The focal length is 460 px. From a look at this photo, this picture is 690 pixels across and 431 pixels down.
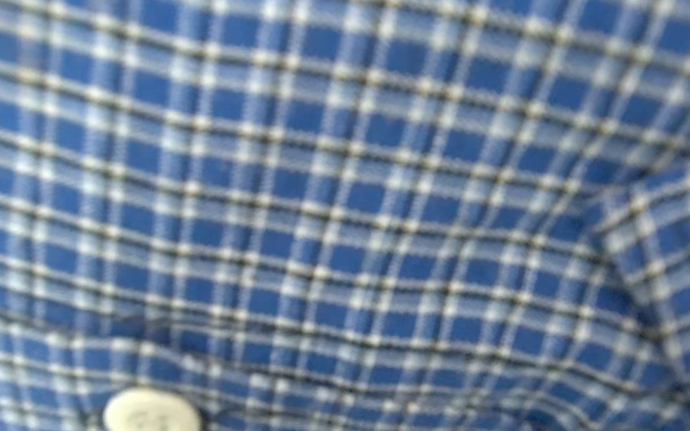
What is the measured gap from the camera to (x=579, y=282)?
0.07m

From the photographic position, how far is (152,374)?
0.07 metres

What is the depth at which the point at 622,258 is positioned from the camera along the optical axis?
66mm

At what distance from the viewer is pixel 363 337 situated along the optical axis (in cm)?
6.9

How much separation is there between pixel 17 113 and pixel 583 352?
8.7 cm

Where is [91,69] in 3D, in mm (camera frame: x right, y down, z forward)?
(-33, -17, 64)

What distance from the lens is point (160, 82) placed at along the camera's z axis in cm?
6.3

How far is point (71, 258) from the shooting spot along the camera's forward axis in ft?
0.22

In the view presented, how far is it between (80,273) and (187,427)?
0.091ft

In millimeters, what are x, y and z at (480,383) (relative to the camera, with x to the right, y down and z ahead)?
(21, 25, 70)

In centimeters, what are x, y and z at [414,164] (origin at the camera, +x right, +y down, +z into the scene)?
(0.9, -0.6, 6.5)

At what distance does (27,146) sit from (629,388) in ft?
0.30

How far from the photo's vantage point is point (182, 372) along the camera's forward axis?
0.07 m

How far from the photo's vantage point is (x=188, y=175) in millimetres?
66

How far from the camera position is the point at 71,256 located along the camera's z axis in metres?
0.07

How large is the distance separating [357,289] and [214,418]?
0.03 meters

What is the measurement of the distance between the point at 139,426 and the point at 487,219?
0.205 feet
